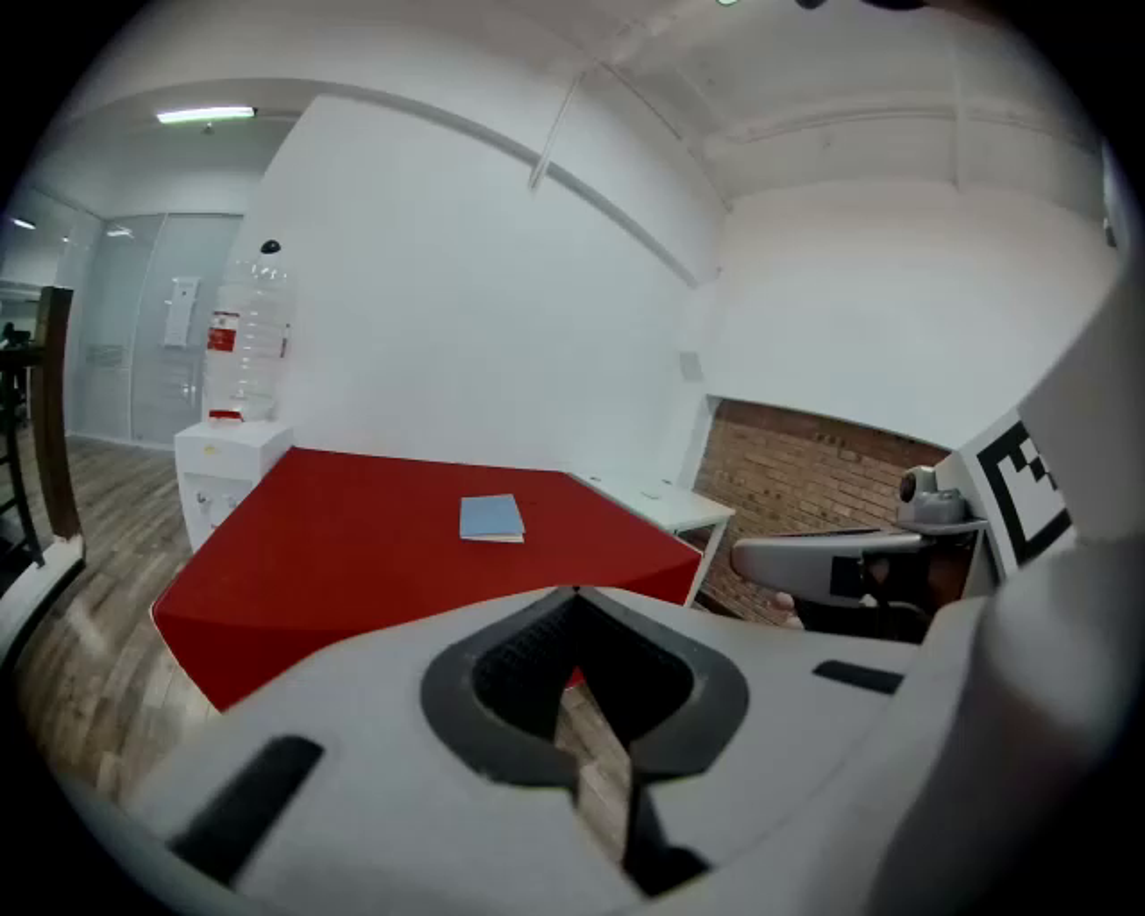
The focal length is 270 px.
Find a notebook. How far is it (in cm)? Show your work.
Position in the image: (494, 517)
Endpoints: (460, 518), (521, 518)
Size in pixels = 521 - 460 = 61 px
Physical size ≈ 15.4 cm
Depth = focal length · physical size / size in pixels = 270 · 15.4 / 61 = 68.2 cm
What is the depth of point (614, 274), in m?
1.26
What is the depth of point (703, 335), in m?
1.69
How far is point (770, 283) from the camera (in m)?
1.38
